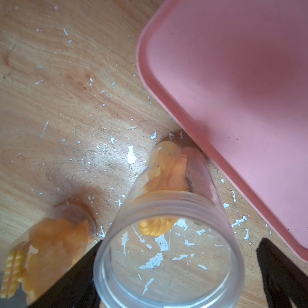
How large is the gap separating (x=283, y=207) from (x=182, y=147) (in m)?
0.135

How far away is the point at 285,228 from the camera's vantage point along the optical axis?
0.595ft

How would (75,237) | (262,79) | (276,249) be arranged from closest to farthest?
(276,249)
(262,79)
(75,237)

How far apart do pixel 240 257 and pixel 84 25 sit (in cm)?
20.3

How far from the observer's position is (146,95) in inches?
6.79

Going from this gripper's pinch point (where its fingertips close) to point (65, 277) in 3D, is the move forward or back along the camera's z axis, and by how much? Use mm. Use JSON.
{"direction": "back", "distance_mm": 18}

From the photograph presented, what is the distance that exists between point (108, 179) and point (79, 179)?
0.034 m

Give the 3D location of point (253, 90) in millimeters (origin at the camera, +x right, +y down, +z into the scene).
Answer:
(94, -56, 148)

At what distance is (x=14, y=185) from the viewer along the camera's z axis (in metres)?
0.235

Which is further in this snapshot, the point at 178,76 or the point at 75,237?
the point at 75,237

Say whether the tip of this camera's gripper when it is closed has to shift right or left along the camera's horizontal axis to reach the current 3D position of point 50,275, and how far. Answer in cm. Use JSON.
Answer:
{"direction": "left", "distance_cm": 10.6}

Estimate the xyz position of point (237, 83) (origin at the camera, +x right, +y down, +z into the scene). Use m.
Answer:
(0.078, -0.062, 0.149)

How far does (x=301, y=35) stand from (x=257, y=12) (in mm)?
43

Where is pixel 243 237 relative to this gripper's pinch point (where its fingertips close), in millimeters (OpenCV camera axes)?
(92, 47, 103)

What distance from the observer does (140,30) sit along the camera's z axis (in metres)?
0.157

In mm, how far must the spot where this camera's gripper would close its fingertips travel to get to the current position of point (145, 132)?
116

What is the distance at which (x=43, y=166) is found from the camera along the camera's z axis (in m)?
0.220

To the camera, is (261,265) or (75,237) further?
(75,237)

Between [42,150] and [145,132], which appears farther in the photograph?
[42,150]

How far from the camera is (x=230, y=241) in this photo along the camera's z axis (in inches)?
2.60

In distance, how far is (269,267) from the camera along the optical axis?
0.077 m

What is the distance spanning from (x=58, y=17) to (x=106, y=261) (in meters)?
0.191

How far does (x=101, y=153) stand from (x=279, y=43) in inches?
7.89

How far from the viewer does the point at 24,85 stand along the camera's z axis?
0.638 ft

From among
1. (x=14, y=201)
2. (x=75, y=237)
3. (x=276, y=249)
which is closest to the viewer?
(x=276, y=249)

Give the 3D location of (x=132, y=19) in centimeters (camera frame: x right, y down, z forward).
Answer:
(-1.8, -11.1, 15.6)

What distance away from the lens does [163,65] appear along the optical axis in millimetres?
159
